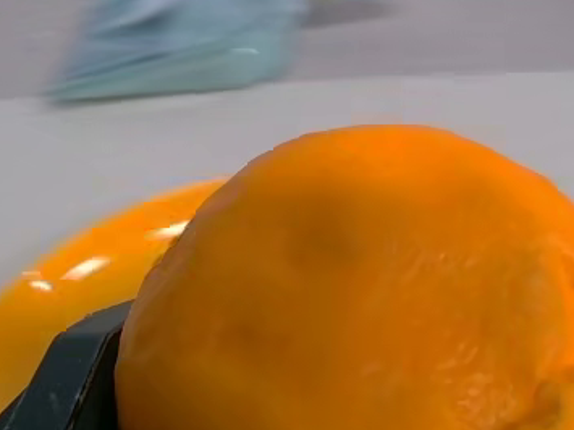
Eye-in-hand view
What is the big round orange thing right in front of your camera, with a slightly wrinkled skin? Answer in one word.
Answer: Fruit
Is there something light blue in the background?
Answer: Yes, there is a blurry light blue item near the top of the view.
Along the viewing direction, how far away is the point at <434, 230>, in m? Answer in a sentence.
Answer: It's about 0.065 m away.
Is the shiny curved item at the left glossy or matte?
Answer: It is glossy, with bright reflections on its surface.
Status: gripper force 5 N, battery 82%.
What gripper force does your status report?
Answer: The reported gripper force is 5 N.
